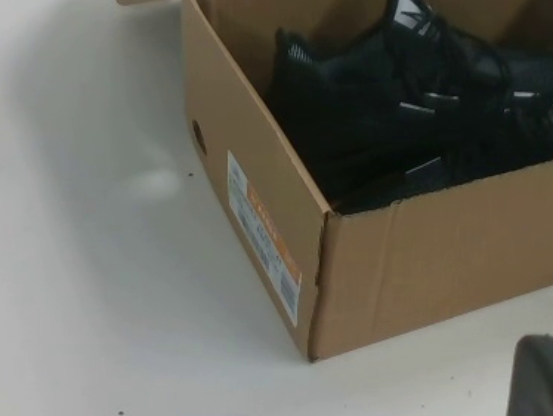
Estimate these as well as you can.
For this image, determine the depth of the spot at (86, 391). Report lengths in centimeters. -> I'd say 50.1 centimetres.
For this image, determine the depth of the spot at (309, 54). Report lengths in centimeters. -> I'd say 56.3 centimetres.
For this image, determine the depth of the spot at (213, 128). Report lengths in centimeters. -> I'd say 57.0 centimetres.
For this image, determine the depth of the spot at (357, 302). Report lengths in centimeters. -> I'd say 48.7 centimetres.
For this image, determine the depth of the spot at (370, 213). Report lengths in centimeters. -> I'd say 43.1 centimetres.
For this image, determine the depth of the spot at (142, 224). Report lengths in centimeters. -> I'd say 59.2 centimetres.
